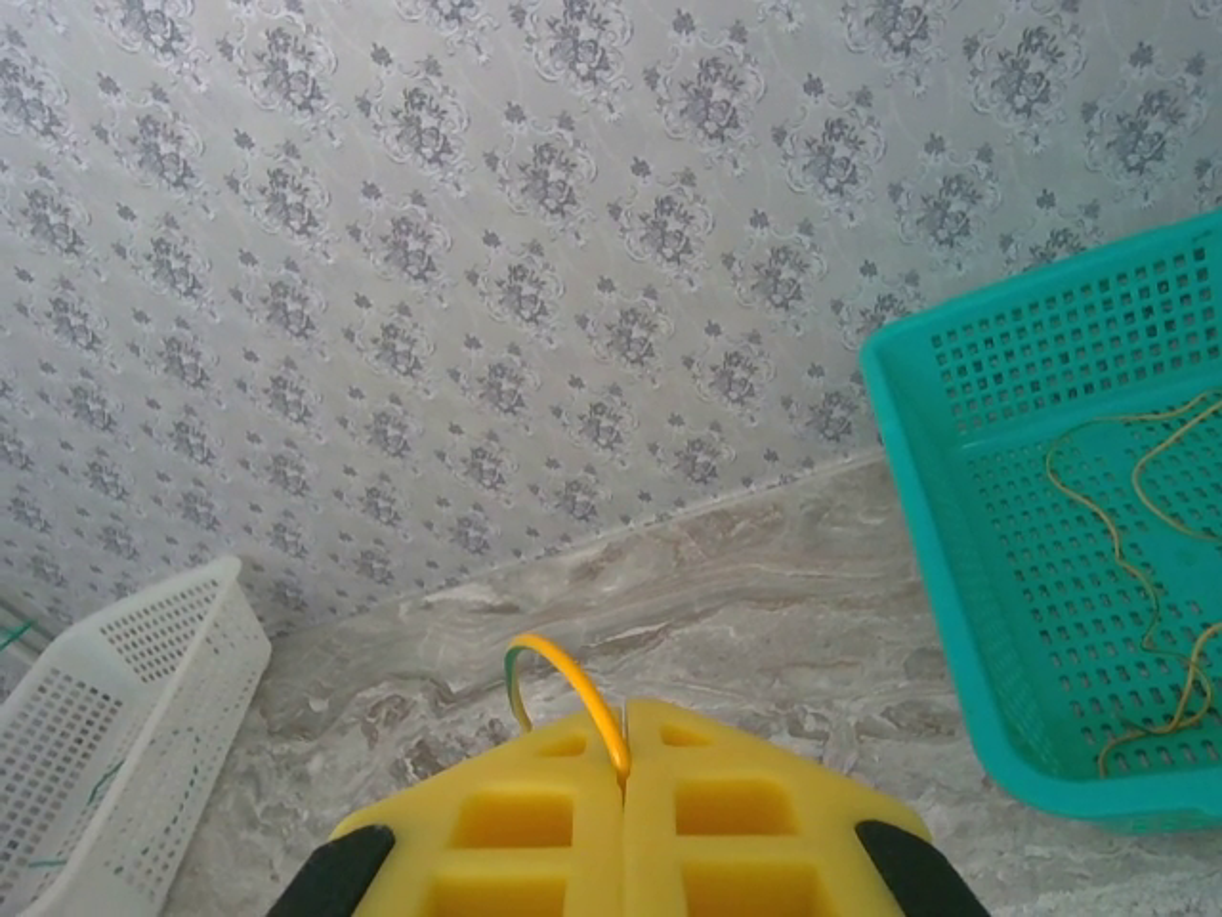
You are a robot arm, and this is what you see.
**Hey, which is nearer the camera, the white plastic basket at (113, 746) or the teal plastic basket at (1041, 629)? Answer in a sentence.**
Comparing how far the white plastic basket at (113, 746) and the teal plastic basket at (1041, 629) are from the camera, the nearer is the teal plastic basket.

